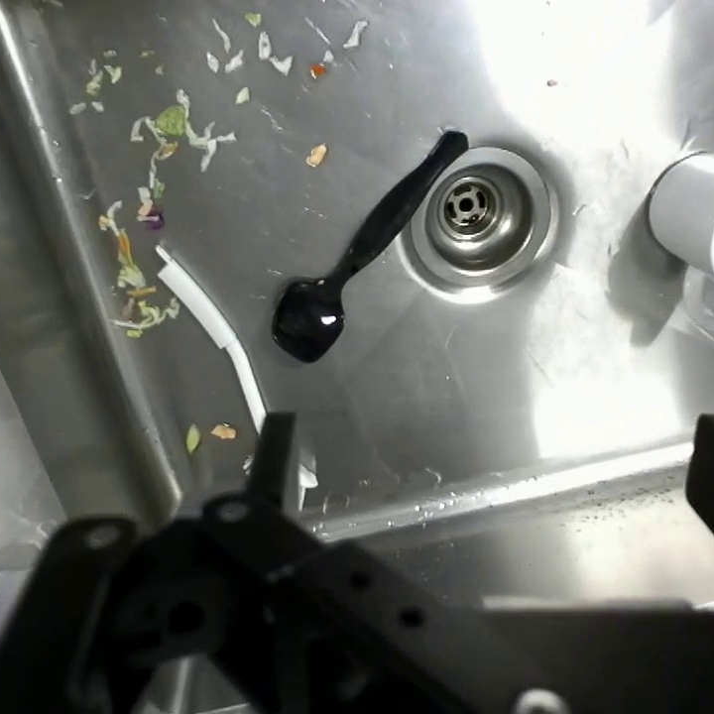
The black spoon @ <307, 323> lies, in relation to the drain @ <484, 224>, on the left side of it in the image.
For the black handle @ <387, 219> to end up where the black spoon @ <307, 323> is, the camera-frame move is 0.062 metres left, 0.082 metres down and 0.004 metres back.
